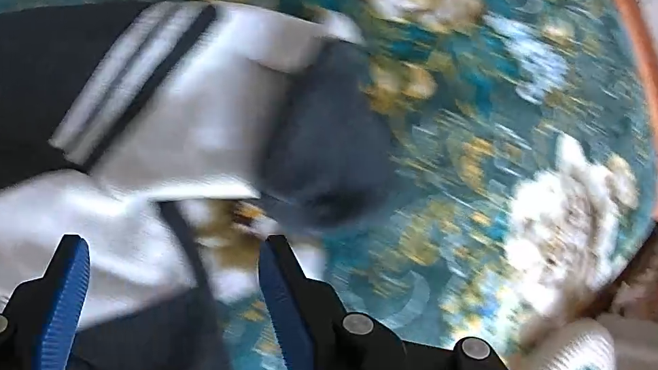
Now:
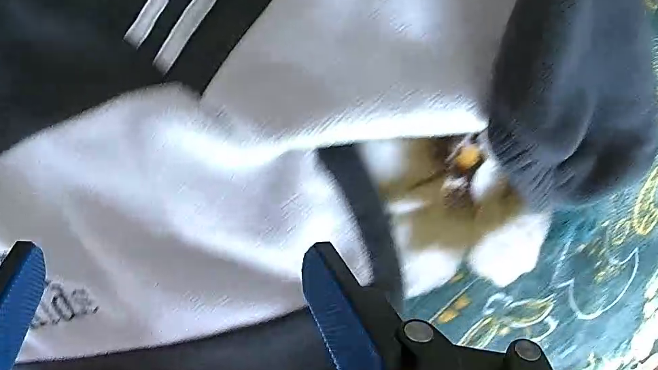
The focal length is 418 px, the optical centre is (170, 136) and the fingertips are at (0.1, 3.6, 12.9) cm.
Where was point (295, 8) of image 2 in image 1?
[147, 125]
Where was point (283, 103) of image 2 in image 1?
[139, 178]
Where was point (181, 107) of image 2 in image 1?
[77, 181]
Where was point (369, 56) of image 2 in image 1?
[189, 152]
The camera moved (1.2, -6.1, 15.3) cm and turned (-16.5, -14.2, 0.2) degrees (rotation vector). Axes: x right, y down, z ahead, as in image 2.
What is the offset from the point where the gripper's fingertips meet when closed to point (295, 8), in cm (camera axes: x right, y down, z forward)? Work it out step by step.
Match in image 1: (147, 125)
Lens distortion: too large to triangulate
Depth by eye: about 14.5 cm
Right of the camera: about 4.6 cm
Down from the camera: about -4.8 cm
Offset = (right, down, depth) - fingertips = (4.6, -4.8, 14.5) - (0.1, 3.6, 12.9) = (4.5, -8.4, 1.6) cm
Between the fingers? no
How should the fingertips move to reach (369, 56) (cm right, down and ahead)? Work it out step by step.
Match in image 1: (189, 152)
Lens distortion: too large to triangulate
Depth by eye: about 13.5 cm
Right of the camera: about 7.1 cm
Down from the camera: about -2.9 cm
Offset = (right, down, depth) - fingertips = (7.1, -2.9, 13.5) - (0.1, 3.6, 12.9) = (7.0, -6.5, 0.6) cm
Between the fingers? no
